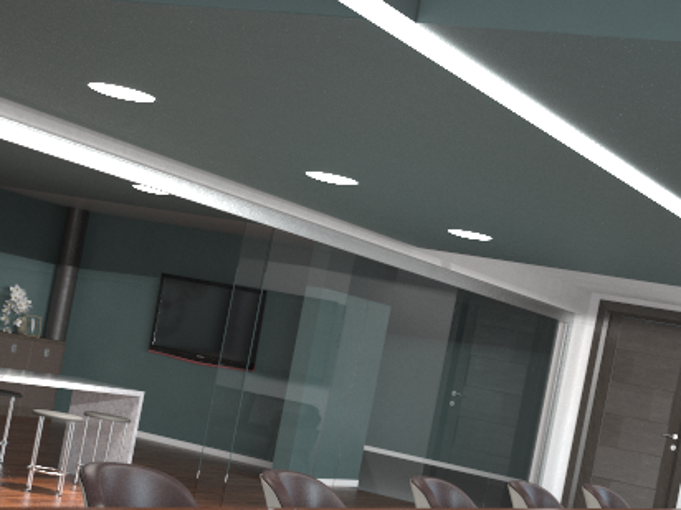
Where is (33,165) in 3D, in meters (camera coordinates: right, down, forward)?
(-1.93, -0.55, 9.48)

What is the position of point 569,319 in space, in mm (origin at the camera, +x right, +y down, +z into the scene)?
(2010, 564, 12784)

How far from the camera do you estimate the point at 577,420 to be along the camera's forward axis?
12.8 metres

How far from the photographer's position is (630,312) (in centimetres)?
1275

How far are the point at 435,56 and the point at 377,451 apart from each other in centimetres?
653

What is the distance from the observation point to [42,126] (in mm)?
6748

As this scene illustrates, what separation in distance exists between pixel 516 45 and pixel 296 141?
248 cm

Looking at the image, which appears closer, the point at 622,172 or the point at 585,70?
the point at 585,70

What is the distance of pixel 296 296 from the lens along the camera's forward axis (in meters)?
8.93

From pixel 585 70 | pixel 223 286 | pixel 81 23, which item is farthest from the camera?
pixel 223 286

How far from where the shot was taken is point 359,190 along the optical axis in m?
7.28

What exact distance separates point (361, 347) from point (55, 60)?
4.80 metres

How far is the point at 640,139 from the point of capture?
4.46m

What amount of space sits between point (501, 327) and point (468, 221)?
4010 millimetres

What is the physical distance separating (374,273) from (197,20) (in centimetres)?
573

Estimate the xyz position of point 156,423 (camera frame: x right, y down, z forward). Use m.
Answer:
(-1.89, 1.73, 15.06)

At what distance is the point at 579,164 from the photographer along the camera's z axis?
203 inches

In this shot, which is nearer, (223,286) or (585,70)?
(585,70)

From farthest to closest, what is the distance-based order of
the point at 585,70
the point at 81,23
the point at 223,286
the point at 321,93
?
1. the point at 223,286
2. the point at 321,93
3. the point at 81,23
4. the point at 585,70

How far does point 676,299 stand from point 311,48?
8352 millimetres

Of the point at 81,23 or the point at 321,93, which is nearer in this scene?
the point at 81,23

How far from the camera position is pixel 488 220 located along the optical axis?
7.45 m

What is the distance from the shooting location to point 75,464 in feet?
35.1
